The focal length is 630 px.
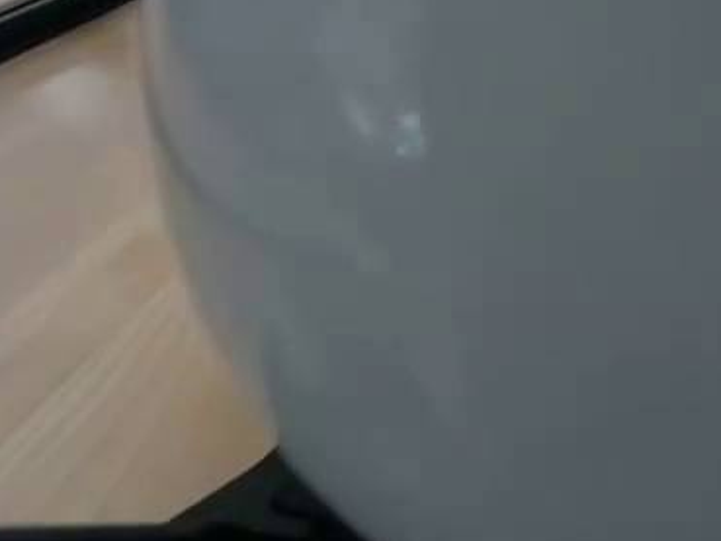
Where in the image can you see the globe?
[647,221]

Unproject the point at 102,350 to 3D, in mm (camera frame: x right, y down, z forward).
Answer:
(-81, 26, 216)

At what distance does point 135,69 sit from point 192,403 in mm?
253

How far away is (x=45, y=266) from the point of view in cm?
25.2

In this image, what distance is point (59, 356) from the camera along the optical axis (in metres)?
0.217

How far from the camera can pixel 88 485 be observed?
0.179 meters

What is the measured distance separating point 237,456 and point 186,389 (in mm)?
31

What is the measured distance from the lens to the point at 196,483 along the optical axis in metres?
0.175

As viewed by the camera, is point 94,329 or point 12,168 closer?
point 94,329

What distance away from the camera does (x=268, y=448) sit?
0.181 meters

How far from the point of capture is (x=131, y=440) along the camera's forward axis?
18.8 cm

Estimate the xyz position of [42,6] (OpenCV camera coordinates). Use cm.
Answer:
(-19.8, -16.6, 43.3)

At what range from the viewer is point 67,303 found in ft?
0.772

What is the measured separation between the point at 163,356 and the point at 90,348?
0.025 m

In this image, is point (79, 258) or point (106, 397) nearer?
point (106, 397)

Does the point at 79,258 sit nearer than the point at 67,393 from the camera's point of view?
No

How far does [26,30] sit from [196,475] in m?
0.360

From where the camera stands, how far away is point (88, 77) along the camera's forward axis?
37.9cm
